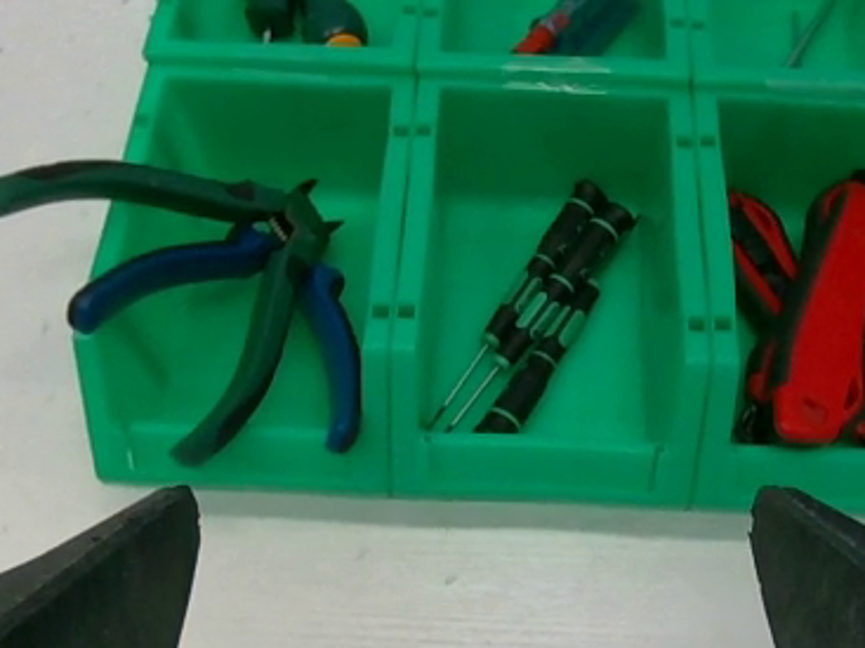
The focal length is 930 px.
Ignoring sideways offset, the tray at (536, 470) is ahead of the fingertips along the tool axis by 0.132m.
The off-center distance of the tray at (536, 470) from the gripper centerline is 0.024m right.
